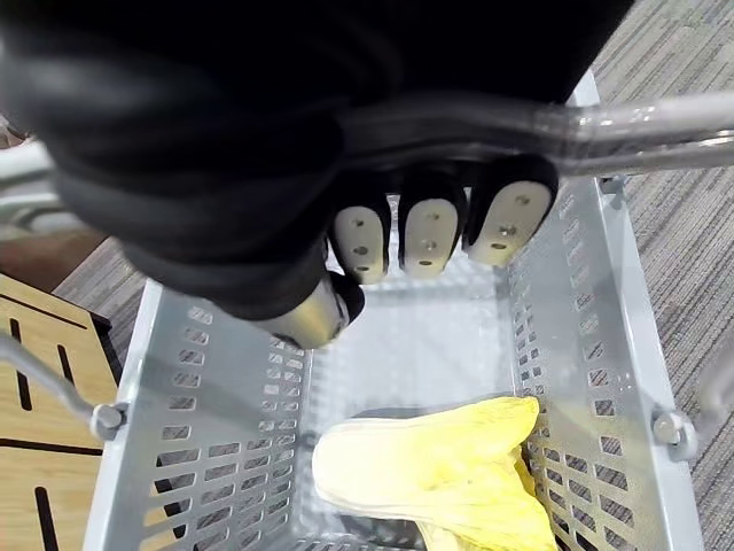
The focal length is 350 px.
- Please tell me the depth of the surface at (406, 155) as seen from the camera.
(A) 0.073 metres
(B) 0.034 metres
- A
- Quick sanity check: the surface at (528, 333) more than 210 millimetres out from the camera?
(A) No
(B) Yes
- B
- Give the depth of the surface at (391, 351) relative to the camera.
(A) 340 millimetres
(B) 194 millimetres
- A
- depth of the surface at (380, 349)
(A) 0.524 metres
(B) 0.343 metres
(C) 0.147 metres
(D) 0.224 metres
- B
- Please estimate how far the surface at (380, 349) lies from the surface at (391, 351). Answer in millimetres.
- 12 millimetres
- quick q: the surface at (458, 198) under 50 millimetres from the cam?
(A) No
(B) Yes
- A
